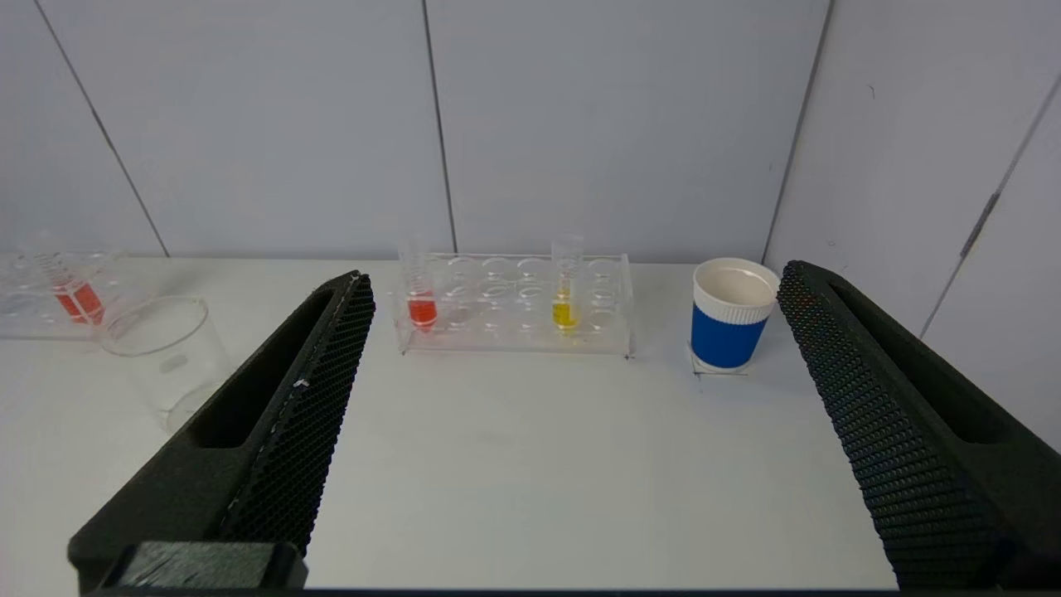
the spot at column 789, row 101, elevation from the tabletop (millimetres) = 191
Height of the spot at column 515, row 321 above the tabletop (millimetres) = 15
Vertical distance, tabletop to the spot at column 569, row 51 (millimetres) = 244
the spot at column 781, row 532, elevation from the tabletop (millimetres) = 0
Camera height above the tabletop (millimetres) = 375
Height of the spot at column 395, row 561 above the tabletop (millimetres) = 0
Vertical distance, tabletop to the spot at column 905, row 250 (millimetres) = 150
